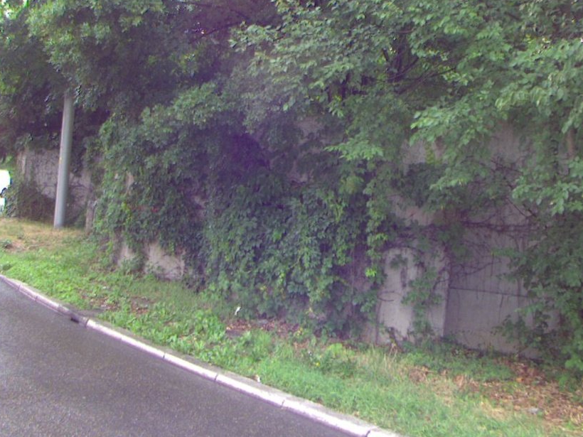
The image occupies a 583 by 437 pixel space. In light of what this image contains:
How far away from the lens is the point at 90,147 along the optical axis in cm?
2110

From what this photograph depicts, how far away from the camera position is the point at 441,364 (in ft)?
27.9

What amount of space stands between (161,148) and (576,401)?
604cm

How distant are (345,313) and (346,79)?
374cm

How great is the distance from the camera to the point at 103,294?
1135 cm

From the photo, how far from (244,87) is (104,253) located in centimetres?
764

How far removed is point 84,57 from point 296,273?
14.0 ft

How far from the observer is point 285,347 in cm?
839

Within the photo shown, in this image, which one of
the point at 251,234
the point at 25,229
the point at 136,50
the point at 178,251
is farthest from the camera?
the point at 25,229

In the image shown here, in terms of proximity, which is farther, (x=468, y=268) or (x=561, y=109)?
(x=468, y=268)

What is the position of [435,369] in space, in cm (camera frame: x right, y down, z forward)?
(165, 169, 821)

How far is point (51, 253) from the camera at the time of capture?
52.9 feet

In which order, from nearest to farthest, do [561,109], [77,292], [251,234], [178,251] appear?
[561,109], [251,234], [77,292], [178,251]

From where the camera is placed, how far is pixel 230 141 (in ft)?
36.1

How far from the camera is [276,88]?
8.16 m

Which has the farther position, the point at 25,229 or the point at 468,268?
the point at 25,229

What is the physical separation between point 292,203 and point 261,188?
0.76 meters

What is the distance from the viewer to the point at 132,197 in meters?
13.8

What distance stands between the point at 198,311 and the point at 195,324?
0.27 metres

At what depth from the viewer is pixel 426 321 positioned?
30.5 feet

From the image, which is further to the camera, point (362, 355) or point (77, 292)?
point (77, 292)

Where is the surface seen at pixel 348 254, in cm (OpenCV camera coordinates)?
(76, 47, 957)

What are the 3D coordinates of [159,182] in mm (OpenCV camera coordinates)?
(-2522, -661, 13273)
